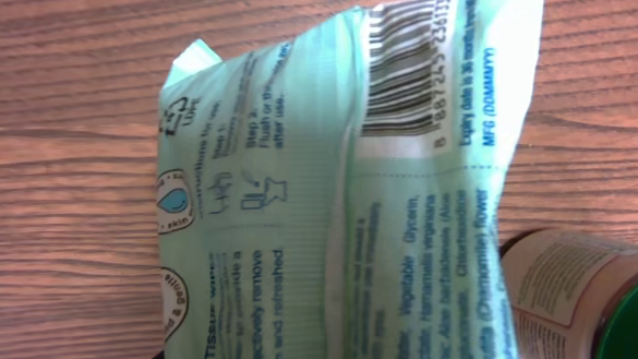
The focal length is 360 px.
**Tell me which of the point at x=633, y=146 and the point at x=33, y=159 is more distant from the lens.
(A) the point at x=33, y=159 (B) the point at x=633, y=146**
(B) the point at x=633, y=146

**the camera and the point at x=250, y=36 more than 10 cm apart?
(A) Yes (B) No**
(A) Yes

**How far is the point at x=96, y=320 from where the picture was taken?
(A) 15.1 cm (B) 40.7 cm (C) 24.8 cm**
(A) 15.1 cm

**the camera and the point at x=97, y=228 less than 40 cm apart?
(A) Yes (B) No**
(A) Yes

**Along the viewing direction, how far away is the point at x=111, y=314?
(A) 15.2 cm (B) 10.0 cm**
(A) 15.2 cm

